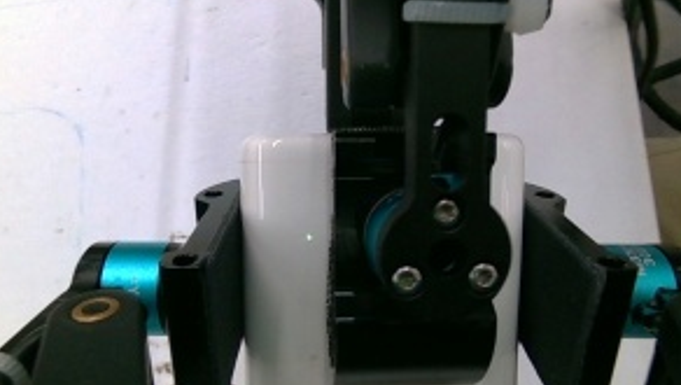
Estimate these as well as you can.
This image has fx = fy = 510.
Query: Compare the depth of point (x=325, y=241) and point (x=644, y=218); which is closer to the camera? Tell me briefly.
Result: Closer: point (x=325, y=241)
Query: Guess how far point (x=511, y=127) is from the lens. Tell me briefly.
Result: The camera is 26.0 cm from point (x=511, y=127).
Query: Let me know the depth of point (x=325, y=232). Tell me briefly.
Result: About 7.9 cm from the camera.
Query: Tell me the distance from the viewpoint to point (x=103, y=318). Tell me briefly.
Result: Its depth is about 6.4 cm.
